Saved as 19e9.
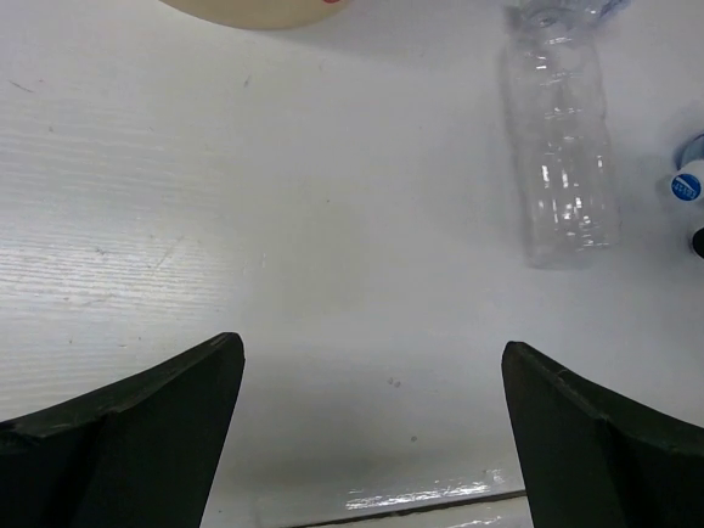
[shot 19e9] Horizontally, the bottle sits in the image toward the right.
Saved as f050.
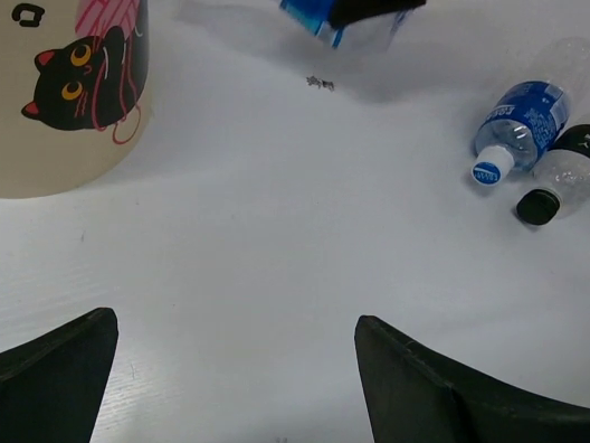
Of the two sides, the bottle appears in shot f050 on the right.
